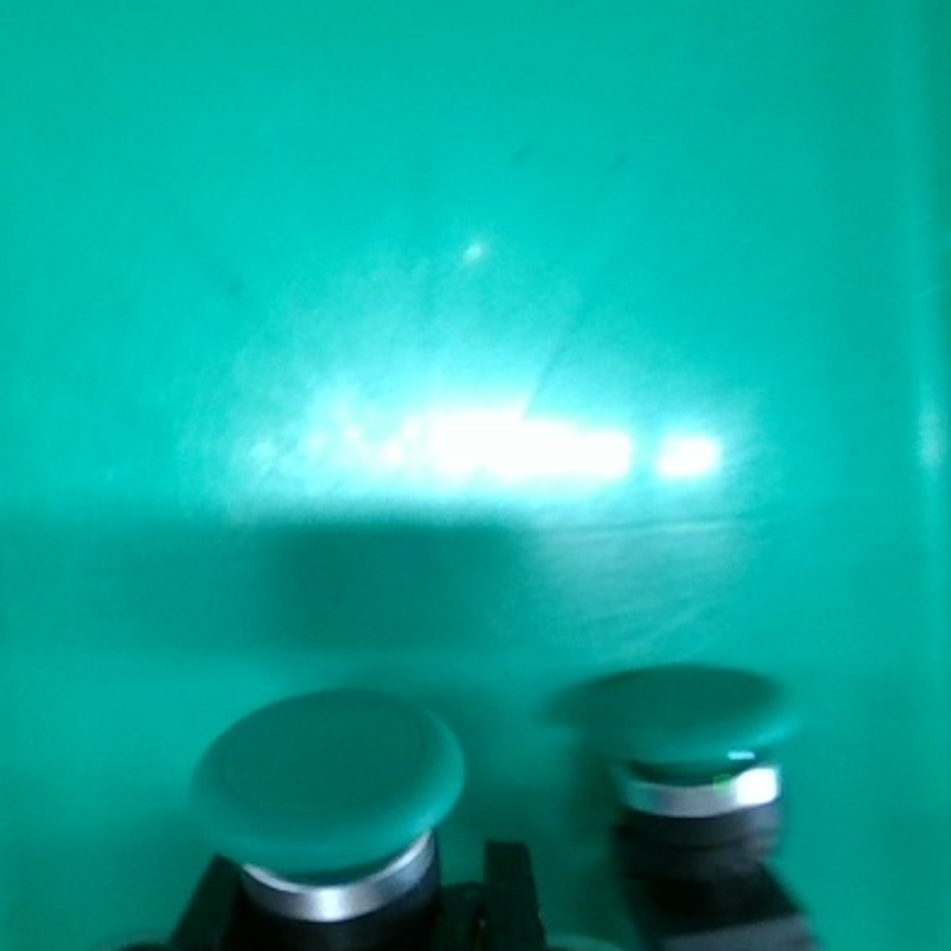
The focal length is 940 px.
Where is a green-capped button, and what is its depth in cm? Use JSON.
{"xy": [323, 782], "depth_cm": 13.7}
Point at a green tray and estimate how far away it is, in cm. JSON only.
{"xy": [469, 345], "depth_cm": 19.7}
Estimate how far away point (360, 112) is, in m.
0.194
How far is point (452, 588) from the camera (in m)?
0.199
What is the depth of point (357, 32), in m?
0.194
